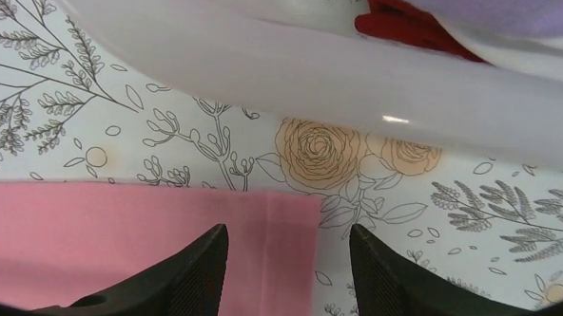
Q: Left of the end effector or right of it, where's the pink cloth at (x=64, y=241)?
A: Left.
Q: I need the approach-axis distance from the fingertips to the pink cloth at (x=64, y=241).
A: 5 mm.
